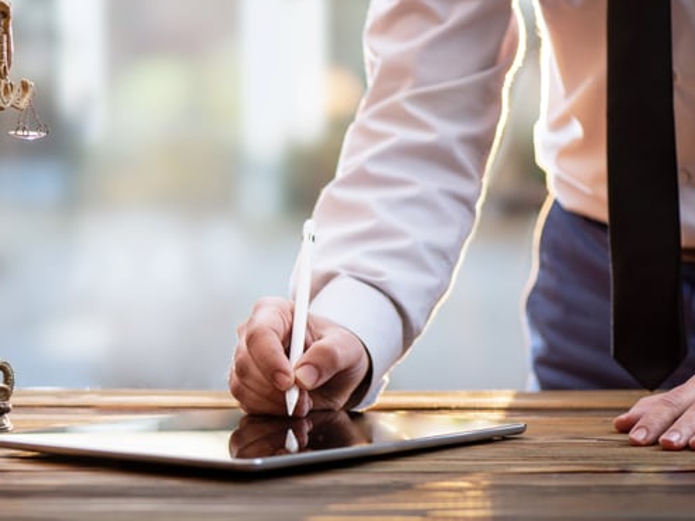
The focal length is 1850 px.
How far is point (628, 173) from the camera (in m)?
1.285
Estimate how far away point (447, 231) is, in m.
1.452
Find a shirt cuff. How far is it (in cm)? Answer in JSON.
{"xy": [364, 326], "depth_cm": 131.6}
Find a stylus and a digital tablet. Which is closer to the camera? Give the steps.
Stylus: at (301, 308), depth ≈ 118.1 cm
Digital tablet: at (257, 438), depth ≈ 105.3 cm
Depths: 105.3 < 118.1
Closer: digital tablet
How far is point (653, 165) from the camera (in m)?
1.285
